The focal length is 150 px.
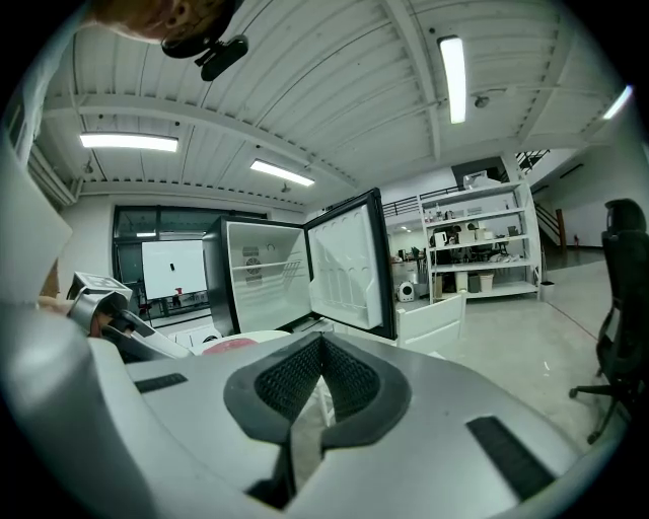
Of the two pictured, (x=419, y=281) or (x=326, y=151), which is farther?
(x=419, y=281)

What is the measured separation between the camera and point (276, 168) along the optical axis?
2118 mm

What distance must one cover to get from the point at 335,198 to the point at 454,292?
11.946ft

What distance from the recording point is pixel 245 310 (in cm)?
67.6

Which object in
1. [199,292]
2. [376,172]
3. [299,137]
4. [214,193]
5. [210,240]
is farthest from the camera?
[376,172]

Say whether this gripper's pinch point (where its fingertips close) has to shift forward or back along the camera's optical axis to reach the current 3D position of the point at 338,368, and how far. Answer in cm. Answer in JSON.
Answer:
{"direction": "back", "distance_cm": 2.2}

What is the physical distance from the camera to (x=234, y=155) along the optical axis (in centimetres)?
201.3

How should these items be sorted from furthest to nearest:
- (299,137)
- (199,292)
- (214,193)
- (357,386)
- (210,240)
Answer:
1. (214,193)
2. (199,292)
3. (299,137)
4. (210,240)
5. (357,386)

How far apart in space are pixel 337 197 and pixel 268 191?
6.142ft

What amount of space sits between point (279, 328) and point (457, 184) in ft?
14.220

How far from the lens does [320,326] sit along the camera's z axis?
679mm

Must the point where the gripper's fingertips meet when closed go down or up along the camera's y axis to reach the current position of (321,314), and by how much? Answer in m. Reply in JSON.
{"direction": "down", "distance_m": 0.184}

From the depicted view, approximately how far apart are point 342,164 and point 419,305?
312.9 centimetres

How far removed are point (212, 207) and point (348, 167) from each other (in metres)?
3.280

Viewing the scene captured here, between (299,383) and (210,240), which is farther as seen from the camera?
(210,240)

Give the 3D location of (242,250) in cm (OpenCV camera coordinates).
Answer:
(-39.6, -4.1, 70.8)

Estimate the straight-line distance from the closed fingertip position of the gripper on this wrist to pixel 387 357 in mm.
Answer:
55

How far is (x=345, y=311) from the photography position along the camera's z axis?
22.67 inches

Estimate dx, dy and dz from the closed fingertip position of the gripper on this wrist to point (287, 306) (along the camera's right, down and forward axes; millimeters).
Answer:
(-198, 221, 745)

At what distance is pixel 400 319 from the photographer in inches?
19.63

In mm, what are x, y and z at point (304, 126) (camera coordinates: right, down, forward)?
(-254, -1843, 1728)

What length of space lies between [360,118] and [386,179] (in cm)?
190.9

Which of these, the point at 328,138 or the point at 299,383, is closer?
the point at 299,383

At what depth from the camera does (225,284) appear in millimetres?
452

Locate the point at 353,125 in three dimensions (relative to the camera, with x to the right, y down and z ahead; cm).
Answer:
(43.7, -193.4, 177.9)

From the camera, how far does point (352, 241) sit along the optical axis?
52.4 centimetres

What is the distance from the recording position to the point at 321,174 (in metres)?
3.069
